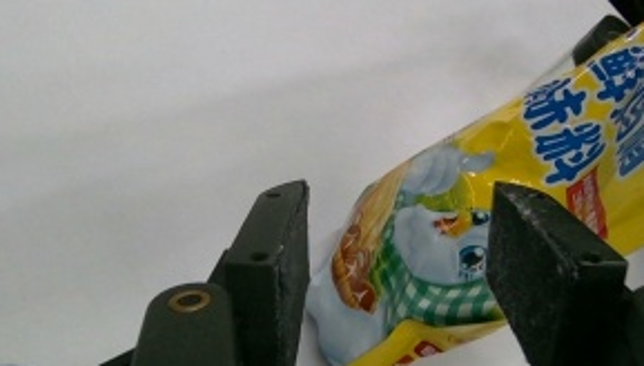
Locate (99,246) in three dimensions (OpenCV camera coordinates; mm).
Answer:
(-88, 25, 195)

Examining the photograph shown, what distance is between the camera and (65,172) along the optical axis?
0.674 feet

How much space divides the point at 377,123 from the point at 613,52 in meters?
0.15

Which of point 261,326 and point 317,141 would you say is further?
point 317,141

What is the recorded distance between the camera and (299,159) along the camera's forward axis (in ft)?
0.85

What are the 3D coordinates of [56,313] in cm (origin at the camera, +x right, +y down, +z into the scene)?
(-9.5, 4.7, 17.7)

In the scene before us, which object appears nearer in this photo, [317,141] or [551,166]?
[551,166]

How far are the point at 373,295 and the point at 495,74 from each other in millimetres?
271

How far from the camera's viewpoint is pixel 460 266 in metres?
0.15

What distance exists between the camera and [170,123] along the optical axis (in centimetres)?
23.8

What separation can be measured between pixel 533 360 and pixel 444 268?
7.4 cm

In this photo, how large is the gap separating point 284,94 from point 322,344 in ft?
0.48

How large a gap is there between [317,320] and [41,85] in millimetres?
158

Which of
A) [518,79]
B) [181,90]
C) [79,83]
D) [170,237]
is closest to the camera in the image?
[170,237]

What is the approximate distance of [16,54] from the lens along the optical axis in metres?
0.23

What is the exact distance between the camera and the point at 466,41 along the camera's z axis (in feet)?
1.27

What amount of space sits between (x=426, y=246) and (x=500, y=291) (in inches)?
2.56

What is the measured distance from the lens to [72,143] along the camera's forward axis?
213 millimetres

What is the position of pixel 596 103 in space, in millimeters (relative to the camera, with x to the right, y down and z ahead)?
(91, -26, 156)

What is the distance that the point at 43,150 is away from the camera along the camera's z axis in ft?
0.68

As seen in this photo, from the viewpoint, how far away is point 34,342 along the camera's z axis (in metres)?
0.17

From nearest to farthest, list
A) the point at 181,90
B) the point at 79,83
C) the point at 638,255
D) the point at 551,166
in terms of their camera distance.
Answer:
the point at 551,166 → the point at 79,83 → the point at 181,90 → the point at 638,255

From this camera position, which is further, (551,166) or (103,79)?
(103,79)
